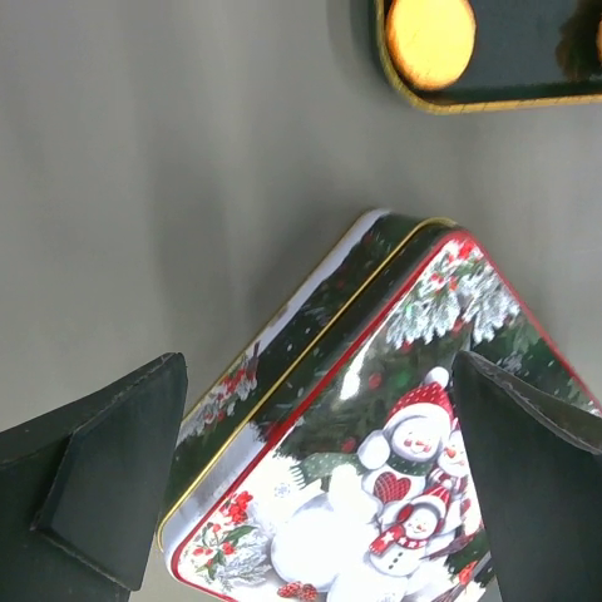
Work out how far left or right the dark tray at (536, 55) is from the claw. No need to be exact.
11 centimetres to the right
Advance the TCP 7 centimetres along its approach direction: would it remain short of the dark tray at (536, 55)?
yes
